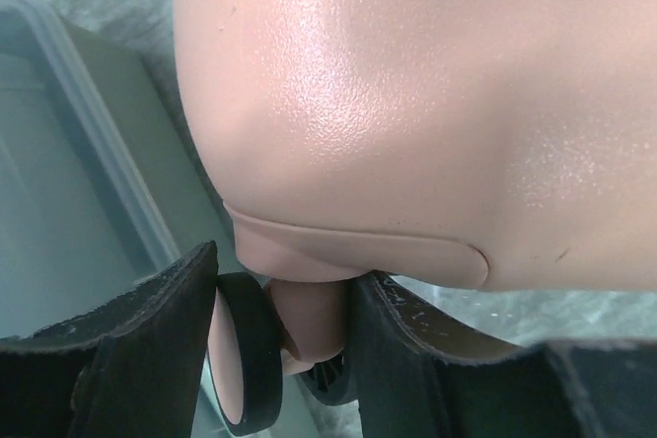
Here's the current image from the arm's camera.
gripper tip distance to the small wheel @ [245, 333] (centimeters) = 3.1
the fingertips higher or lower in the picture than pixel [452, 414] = higher
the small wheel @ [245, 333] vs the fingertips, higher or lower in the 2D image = lower
